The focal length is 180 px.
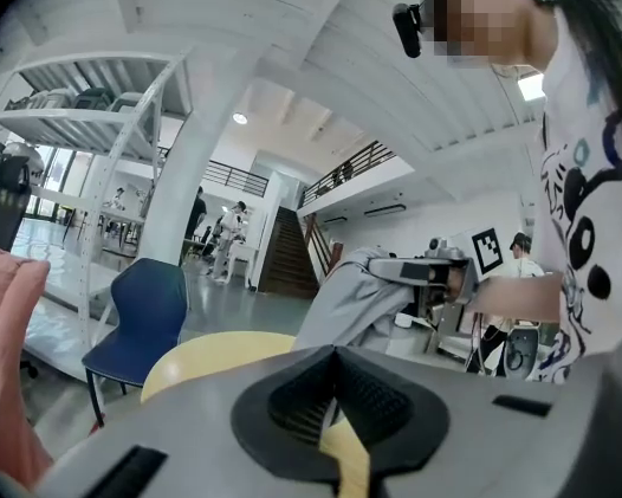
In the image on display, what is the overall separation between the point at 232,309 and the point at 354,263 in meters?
2.135

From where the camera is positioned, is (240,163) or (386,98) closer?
(386,98)

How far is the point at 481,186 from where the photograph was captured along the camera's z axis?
2.043m

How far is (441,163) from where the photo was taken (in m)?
1.874

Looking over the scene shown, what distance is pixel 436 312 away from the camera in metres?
0.199

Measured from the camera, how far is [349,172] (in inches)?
184.47

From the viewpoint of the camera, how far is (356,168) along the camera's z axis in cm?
449.3

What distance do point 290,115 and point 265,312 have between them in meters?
7.023

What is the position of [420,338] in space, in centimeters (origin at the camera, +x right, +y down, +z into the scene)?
(161.7, 135.3, 217.3)

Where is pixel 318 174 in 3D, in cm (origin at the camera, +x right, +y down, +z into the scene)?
(29.3, -325.0, 745.5)

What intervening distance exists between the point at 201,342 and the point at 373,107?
2.404m

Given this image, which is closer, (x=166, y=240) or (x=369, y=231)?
(x=166, y=240)

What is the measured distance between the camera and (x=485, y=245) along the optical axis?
0.547 ft

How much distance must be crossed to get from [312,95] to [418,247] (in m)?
3.107

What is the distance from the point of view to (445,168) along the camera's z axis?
6.659ft

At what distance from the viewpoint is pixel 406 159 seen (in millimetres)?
2027

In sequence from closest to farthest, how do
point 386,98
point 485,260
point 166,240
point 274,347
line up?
point 485,260
point 274,347
point 166,240
point 386,98

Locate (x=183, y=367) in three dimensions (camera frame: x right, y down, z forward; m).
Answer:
(-0.296, 0.261, 0.317)

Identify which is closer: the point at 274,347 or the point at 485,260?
the point at 485,260

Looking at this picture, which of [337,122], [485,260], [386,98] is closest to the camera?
[485,260]

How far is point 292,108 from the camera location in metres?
5.573

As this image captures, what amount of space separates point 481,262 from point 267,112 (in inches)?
314.03

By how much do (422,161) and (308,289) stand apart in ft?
10.373
